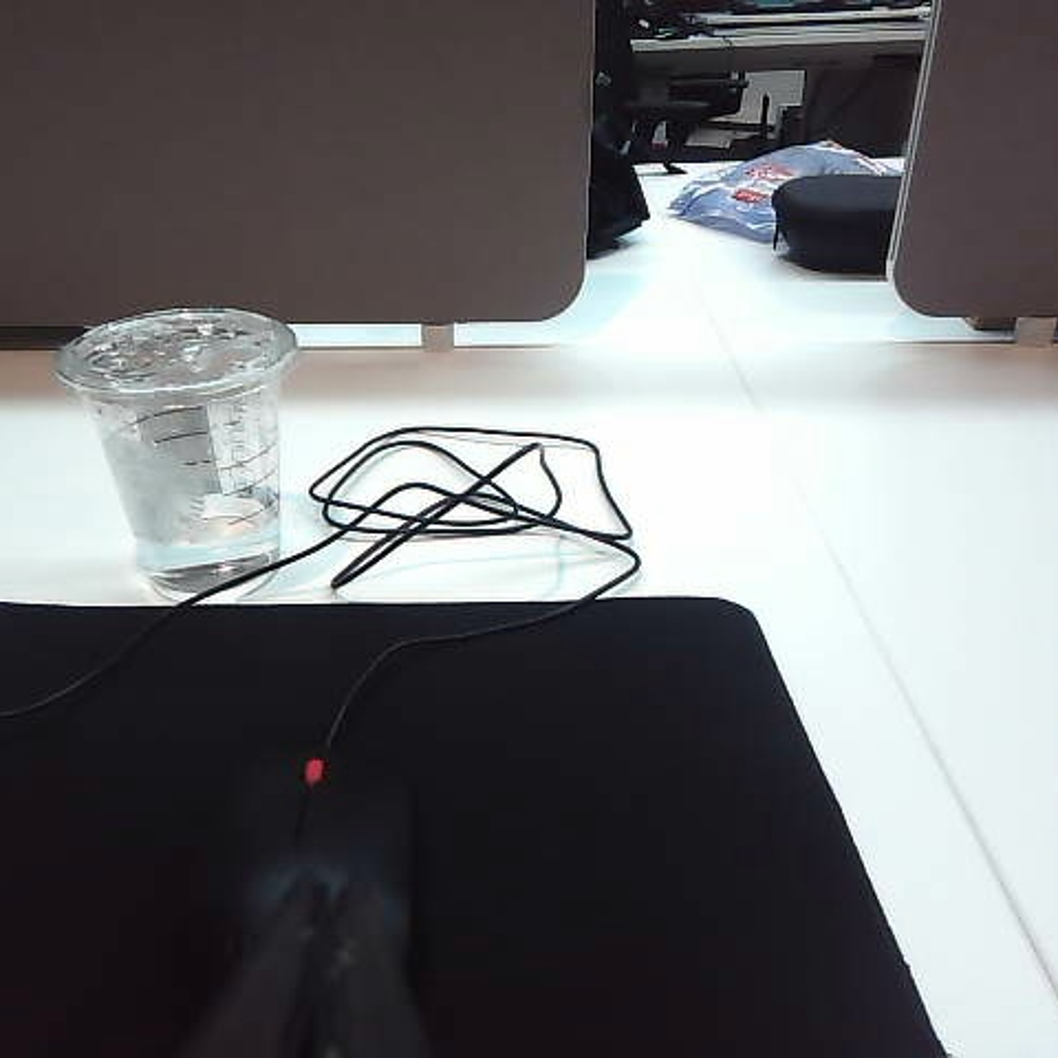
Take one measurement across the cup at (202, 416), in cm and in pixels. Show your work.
Real size ≈ 11.5 cm
Endpoints: (157, 311), (264, 562)
Size in the image = sqrt((264 - 157)^2 + (562 - 311)^2) = 273 px
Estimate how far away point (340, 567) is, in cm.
44.8
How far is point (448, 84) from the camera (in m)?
0.61
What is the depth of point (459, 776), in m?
0.32
